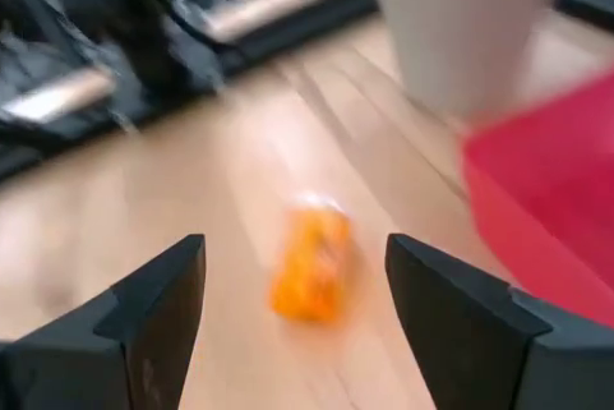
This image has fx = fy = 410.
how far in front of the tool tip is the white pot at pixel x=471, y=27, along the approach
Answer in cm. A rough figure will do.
Approx. 19 centimetres
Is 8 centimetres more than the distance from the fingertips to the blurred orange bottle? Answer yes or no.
No
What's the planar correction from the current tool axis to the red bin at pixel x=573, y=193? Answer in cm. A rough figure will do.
Right: 18 centimetres; down: 4 centimetres
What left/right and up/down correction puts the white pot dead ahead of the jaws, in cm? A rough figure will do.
Right: 12 centimetres; up: 6 centimetres
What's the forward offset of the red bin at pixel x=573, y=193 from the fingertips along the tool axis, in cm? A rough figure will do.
Approx. 14 centimetres
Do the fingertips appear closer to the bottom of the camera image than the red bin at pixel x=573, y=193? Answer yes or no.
Yes
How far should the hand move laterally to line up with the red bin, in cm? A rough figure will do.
Right: 18 centimetres
